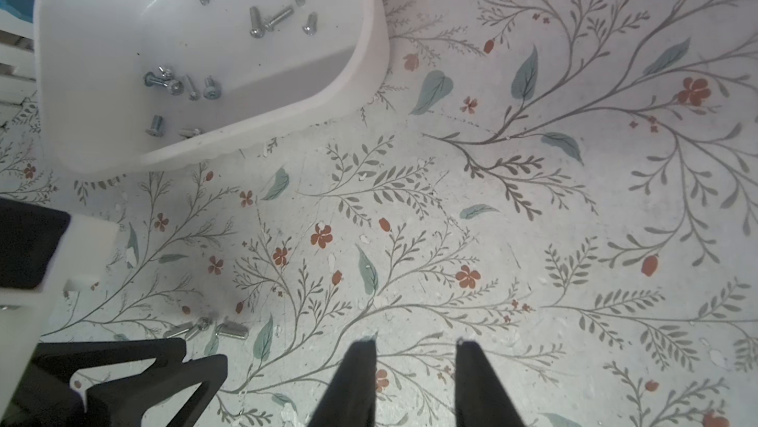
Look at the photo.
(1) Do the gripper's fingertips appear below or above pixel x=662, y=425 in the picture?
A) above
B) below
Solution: A
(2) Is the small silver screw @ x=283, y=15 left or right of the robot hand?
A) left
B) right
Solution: A
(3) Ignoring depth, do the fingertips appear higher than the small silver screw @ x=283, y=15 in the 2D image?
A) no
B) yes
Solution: A
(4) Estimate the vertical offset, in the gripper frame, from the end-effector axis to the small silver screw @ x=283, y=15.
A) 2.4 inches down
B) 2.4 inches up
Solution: B
